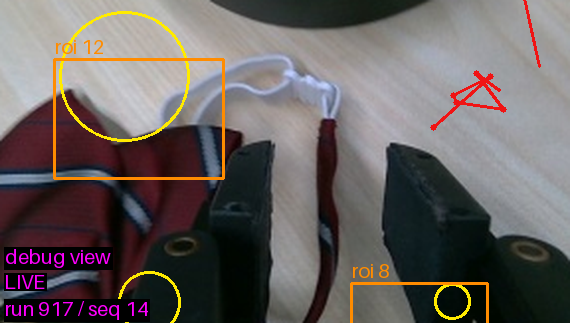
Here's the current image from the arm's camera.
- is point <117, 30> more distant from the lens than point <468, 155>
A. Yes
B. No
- A
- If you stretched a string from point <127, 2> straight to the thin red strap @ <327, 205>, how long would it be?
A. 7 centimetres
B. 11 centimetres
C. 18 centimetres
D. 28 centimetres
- B
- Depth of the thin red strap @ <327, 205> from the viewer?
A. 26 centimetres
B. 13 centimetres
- B
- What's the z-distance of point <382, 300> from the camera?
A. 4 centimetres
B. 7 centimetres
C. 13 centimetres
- C
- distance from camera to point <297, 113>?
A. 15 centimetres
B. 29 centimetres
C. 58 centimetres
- A
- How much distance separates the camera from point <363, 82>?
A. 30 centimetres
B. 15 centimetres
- B
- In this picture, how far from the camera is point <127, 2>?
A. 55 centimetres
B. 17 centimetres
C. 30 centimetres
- B
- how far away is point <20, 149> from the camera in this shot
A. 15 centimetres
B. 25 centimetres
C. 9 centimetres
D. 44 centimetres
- A
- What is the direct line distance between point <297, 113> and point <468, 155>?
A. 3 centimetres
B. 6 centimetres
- B
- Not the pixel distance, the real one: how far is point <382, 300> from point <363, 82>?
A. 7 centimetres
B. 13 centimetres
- A
